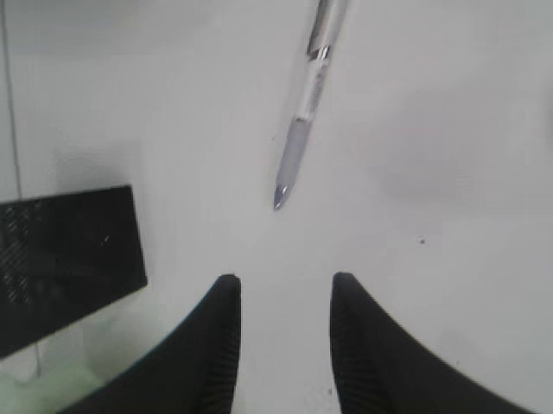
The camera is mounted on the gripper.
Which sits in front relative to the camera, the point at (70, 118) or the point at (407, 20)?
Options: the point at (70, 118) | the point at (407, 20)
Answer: the point at (407, 20)
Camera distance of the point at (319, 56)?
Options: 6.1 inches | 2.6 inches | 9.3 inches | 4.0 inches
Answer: 9.3 inches
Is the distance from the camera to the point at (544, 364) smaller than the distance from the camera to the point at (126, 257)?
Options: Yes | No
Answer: Yes
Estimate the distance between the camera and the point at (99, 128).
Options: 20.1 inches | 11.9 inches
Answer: 11.9 inches
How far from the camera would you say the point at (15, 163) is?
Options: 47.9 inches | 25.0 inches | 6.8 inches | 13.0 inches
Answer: 13.0 inches
